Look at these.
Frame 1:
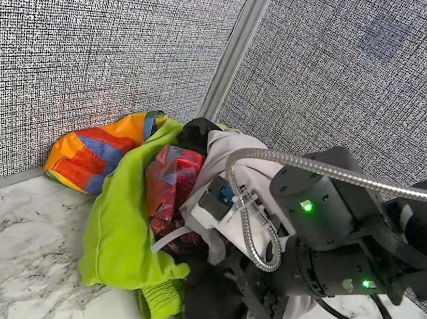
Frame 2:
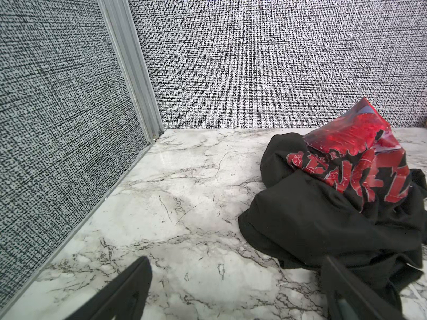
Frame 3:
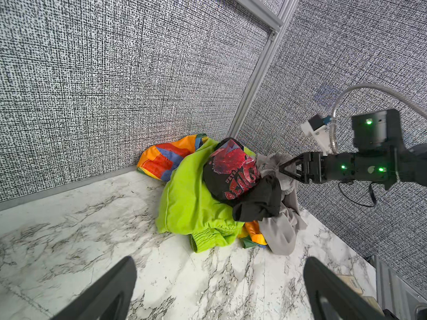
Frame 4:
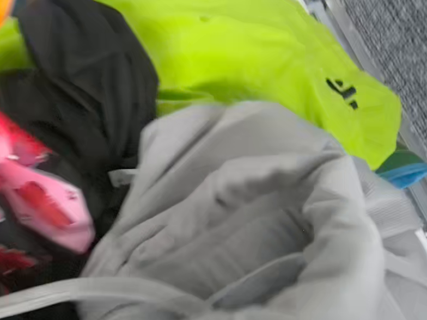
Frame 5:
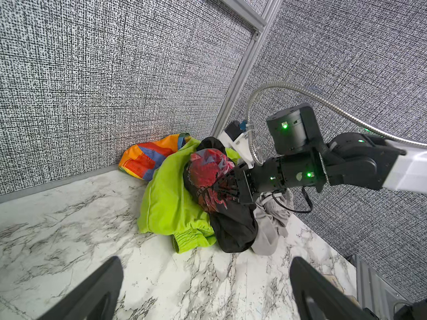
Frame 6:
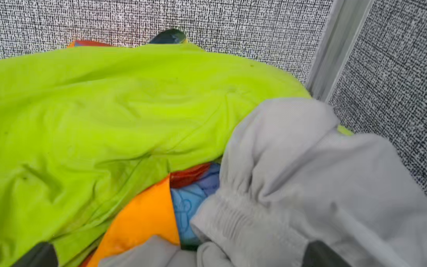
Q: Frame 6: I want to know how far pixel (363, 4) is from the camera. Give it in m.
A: 0.400 metres
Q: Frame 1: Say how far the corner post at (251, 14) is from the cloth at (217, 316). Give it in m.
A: 0.617 metres
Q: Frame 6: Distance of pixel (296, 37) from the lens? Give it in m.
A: 0.453 metres
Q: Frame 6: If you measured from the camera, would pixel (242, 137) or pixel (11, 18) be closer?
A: pixel (242, 137)
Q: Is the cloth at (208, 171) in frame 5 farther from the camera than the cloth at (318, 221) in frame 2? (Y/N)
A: Y
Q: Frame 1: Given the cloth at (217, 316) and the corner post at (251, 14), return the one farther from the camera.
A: the corner post
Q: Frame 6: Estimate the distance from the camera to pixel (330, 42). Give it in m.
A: 0.452 metres
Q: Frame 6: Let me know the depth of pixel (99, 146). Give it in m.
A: 0.194 metres
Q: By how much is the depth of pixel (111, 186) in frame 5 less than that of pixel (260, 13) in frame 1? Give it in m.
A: 0.320 metres
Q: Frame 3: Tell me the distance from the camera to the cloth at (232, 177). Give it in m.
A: 0.409 metres
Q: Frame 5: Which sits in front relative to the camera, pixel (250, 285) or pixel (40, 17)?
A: pixel (40, 17)
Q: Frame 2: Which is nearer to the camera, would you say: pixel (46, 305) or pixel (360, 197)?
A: pixel (360, 197)
